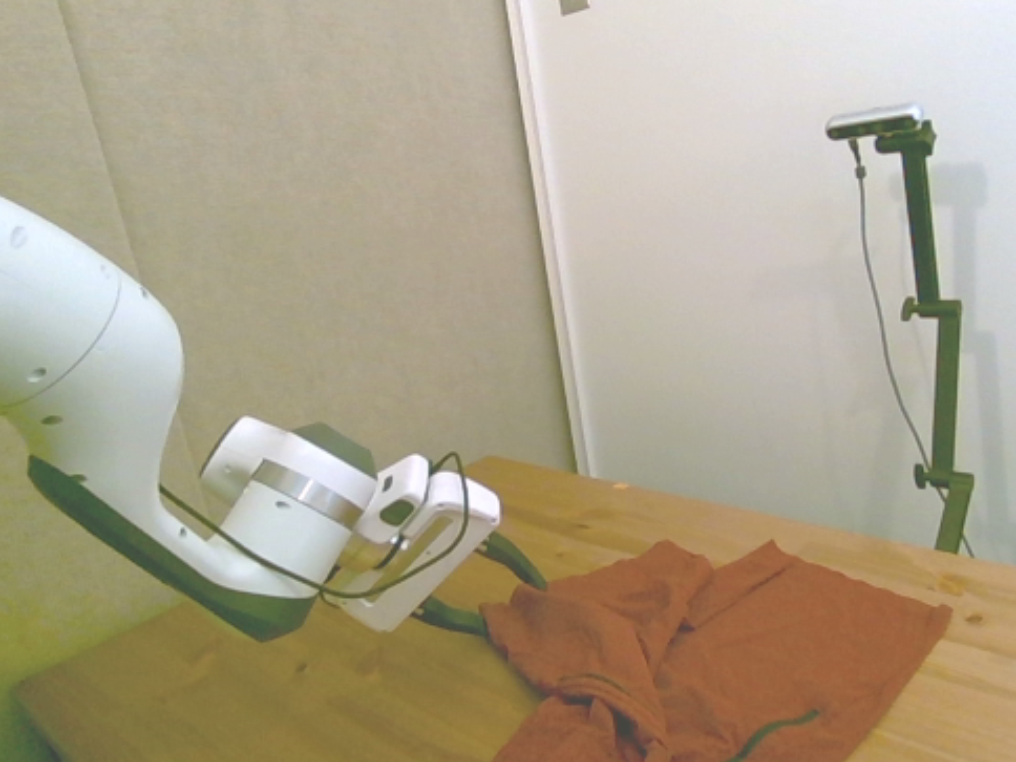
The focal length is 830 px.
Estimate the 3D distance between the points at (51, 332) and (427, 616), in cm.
50.6
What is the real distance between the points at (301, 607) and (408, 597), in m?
0.19
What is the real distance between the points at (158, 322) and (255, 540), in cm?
20.4
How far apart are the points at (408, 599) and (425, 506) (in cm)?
12.7
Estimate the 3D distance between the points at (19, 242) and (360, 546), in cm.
40.8
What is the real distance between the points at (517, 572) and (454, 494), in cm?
12.4
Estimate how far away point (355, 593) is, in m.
0.84
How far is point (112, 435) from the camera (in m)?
0.52
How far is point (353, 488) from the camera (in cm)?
68.9
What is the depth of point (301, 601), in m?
0.67
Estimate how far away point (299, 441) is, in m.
0.69
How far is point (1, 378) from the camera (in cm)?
47.0
